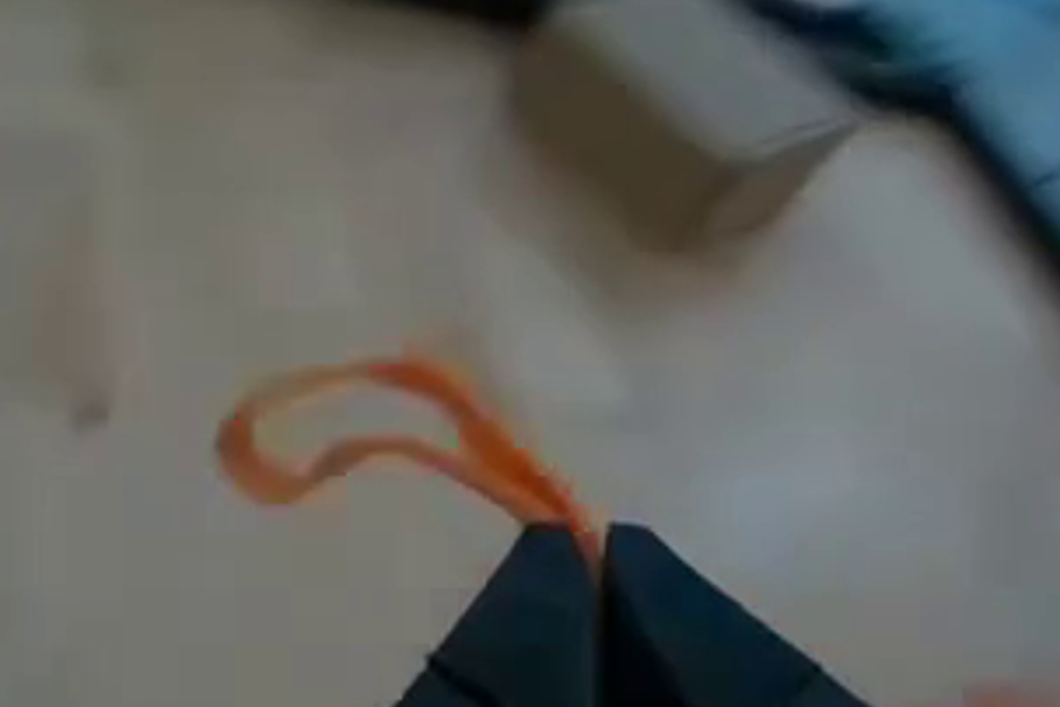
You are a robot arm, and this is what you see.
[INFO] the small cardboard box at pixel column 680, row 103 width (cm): 12.8
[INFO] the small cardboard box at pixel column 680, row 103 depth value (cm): 44.0
